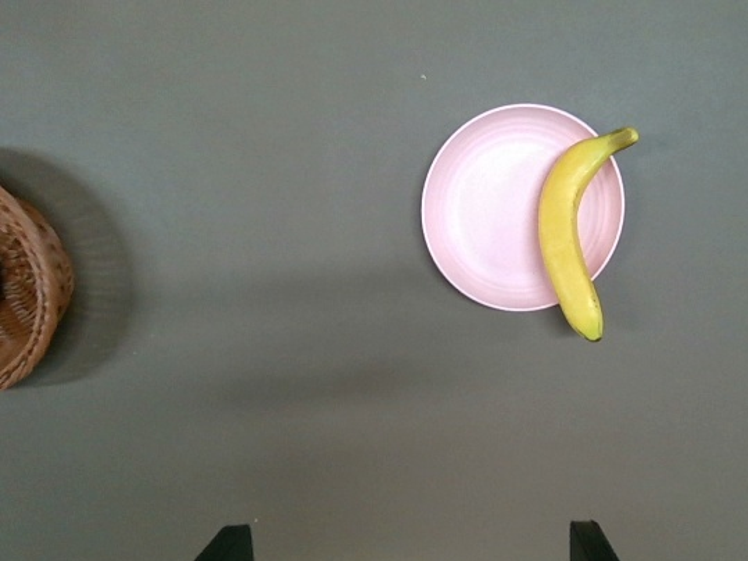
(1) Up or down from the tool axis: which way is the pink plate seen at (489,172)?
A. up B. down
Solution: A
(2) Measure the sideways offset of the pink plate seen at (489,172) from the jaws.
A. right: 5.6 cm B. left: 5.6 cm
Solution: A
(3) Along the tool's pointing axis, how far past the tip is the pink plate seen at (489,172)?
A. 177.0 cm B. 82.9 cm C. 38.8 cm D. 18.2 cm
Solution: C
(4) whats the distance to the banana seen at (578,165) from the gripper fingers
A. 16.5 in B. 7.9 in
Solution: A
